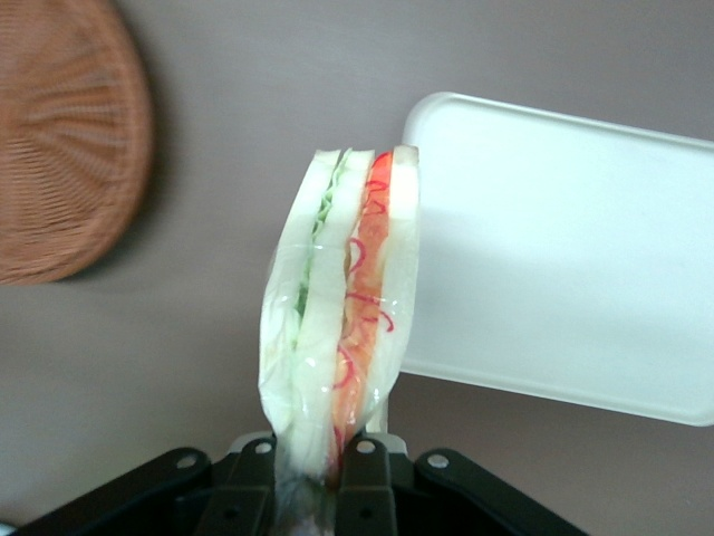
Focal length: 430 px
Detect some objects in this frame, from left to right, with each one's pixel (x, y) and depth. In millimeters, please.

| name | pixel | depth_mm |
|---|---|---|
| brown wicker basket | [76, 122] | 381 |
| white plastic tray | [566, 258] | 402 |

